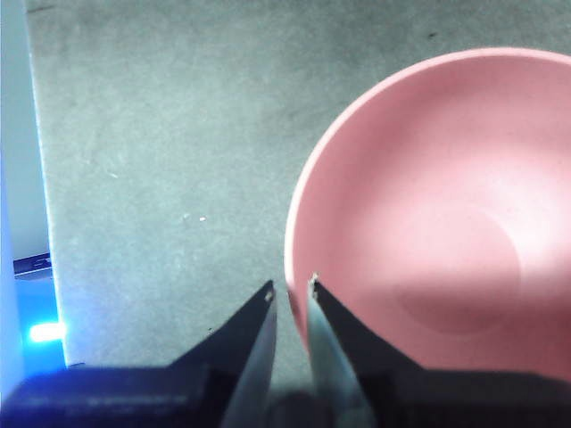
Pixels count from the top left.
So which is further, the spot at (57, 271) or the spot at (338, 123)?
The spot at (57, 271).
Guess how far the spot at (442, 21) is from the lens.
Roughly 24.2 cm.
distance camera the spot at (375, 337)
Roughly 9.3 cm.
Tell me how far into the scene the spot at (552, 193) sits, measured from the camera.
Roughly 18.0 cm.
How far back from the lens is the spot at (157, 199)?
Roughly 23.7 cm.
